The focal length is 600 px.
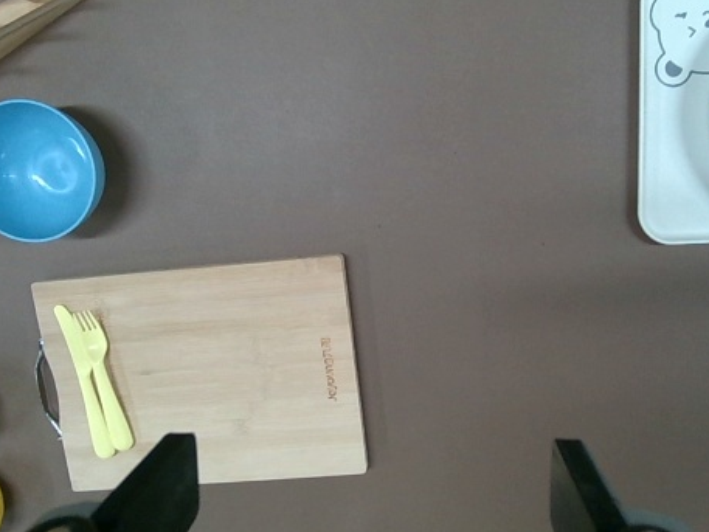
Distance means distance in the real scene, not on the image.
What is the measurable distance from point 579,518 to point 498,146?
50.5 cm

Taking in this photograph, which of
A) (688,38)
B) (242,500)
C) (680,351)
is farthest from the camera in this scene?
(242,500)

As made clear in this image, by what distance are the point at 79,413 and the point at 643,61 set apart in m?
0.69

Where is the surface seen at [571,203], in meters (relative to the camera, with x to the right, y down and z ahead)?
(0.219, -0.063, 0.587)

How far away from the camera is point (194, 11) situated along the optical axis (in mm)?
600

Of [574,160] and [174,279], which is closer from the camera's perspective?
[574,160]

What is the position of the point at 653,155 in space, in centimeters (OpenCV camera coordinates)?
(29.7, -10.9, 56.6)

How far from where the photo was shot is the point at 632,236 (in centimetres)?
58.5

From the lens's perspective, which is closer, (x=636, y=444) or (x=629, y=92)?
(x=629, y=92)

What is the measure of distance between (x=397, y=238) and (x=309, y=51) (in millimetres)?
205

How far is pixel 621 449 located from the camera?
62.7 centimetres

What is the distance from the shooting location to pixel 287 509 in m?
0.69

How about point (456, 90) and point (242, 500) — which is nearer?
point (456, 90)

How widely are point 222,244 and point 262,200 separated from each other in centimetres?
6.3

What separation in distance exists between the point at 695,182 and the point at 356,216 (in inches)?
13.49

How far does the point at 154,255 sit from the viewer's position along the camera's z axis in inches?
25.69

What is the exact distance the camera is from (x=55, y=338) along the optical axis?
2.201 feet

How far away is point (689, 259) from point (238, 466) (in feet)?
1.72

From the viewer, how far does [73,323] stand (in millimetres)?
659

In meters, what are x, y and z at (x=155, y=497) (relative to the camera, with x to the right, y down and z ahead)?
(-0.041, 0.049, 0.132)

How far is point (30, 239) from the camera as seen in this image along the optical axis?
0.61 metres

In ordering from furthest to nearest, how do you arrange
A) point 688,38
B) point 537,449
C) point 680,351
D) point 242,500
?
1. point 242,500
2. point 537,449
3. point 680,351
4. point 688,38

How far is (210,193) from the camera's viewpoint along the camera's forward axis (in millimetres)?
632
